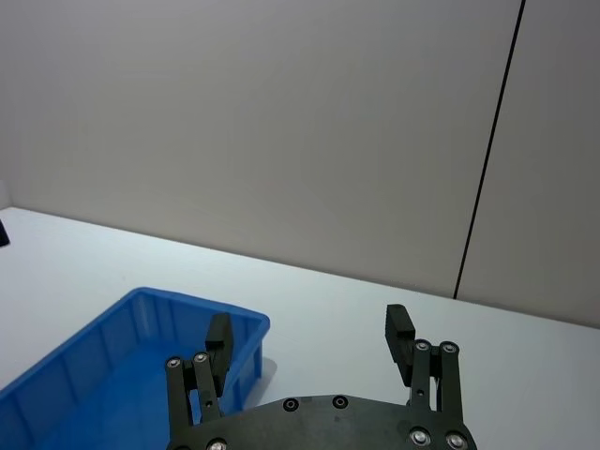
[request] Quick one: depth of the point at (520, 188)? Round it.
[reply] 19 inches
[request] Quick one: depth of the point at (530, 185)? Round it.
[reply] 19 inches
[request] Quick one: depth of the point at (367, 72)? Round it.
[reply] 20 inches
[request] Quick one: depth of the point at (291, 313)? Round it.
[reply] 20 inches
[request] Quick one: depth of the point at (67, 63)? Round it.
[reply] 26 inches
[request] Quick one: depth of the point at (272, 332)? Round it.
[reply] 19 inches
